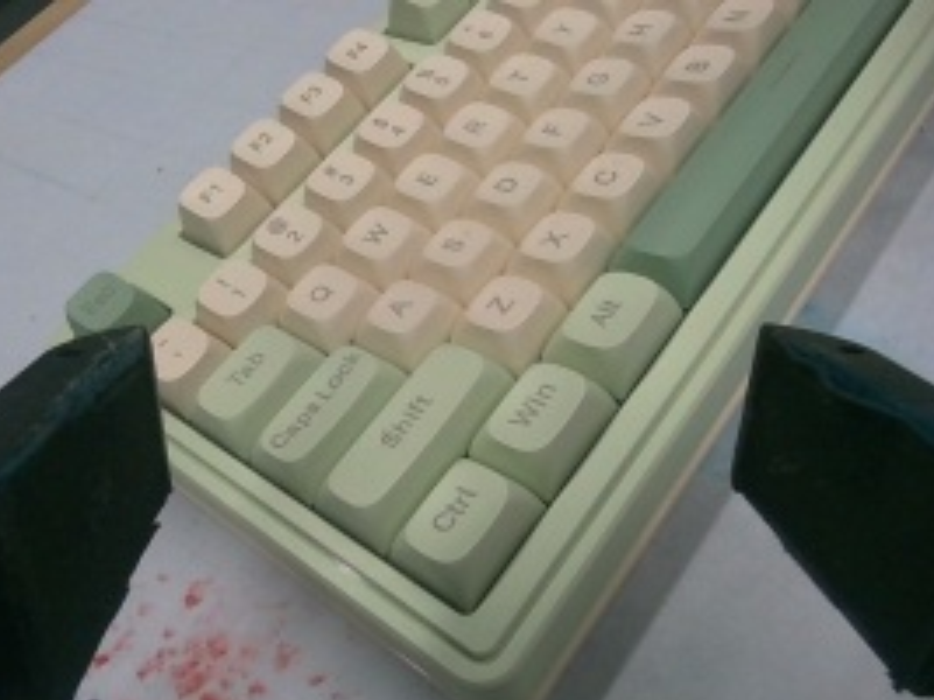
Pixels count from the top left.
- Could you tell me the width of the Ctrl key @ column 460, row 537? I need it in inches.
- About 0.7 inches, judging by the image.
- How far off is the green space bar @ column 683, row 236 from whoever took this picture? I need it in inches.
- Estimated at 5.7 inches.
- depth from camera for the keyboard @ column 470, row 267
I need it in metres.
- The camera is 0.155 metres from the keyboard @ column 470, row 267.
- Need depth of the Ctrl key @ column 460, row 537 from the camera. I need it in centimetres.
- Somewhere near 12.3 centimetres.
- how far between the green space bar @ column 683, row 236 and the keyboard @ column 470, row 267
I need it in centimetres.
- 4.2 centimetres or so.
